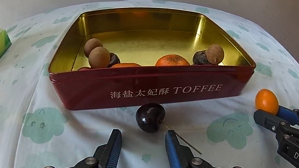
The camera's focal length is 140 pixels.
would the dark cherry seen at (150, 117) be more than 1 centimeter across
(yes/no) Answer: Yes.
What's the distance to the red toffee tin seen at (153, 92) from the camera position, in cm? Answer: Its depth is about 13.8 centimeters.
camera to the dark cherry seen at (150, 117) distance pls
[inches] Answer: The dark cherry seen at (150, 117) sits about 4.8 inches away.
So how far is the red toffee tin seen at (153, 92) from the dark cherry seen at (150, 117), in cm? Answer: Just about 2.8 centimeters.
